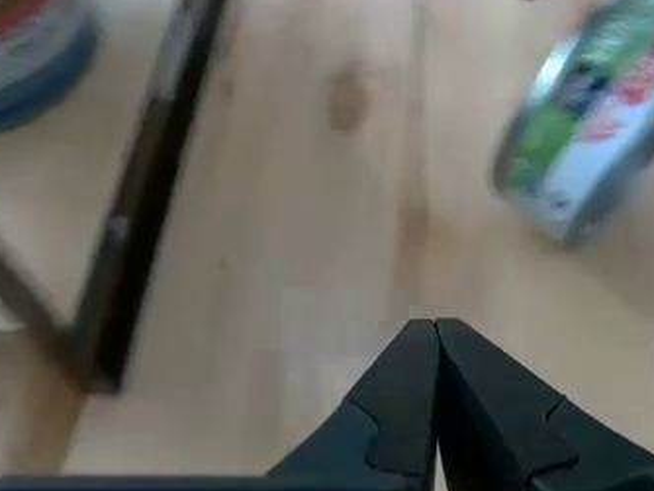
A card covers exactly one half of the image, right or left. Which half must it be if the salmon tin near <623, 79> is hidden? Right.
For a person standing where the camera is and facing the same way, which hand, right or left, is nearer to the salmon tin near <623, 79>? Right.
